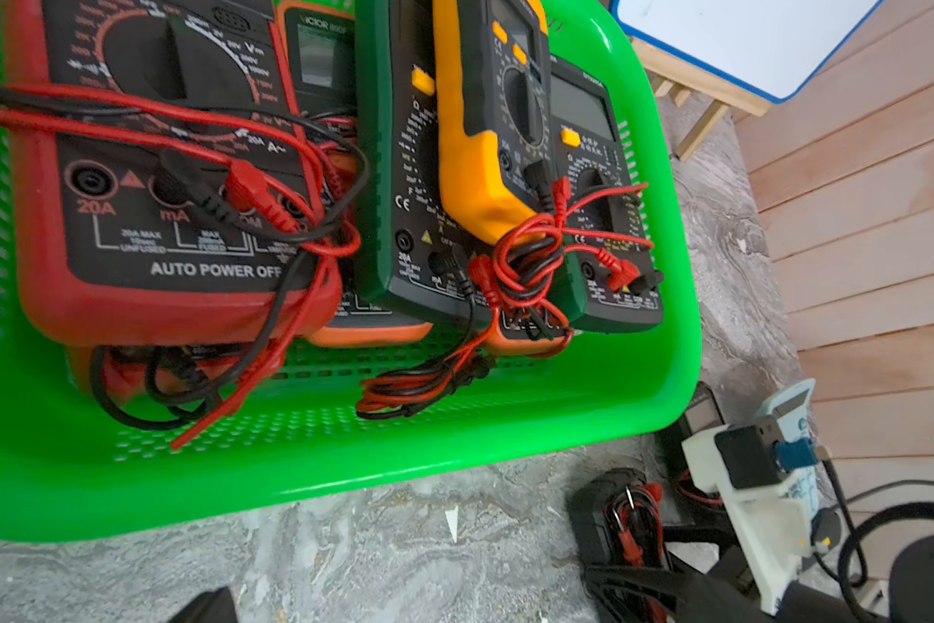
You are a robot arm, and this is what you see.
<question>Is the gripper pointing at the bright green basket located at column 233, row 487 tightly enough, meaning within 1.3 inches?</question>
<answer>nope</answer>
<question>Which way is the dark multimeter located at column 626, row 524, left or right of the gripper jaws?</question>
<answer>right</answer>
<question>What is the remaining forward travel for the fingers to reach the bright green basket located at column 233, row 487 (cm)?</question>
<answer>5 centimetres</answer>
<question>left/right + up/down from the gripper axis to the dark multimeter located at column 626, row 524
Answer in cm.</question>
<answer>right 11 centimetres, then down 17 centimetres</answer>
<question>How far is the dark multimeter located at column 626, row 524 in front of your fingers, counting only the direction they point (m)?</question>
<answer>0.17 metres</answer>
